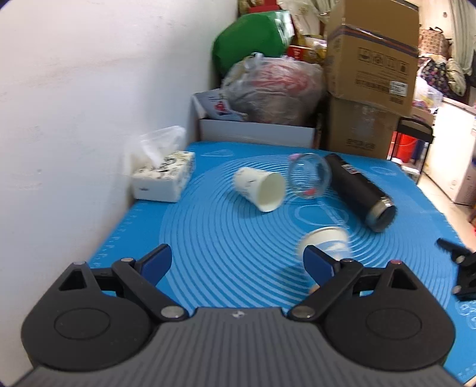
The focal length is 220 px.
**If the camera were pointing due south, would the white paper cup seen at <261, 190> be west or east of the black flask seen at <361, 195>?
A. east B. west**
A

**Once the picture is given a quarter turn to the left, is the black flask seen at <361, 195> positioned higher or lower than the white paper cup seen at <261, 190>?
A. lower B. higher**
B

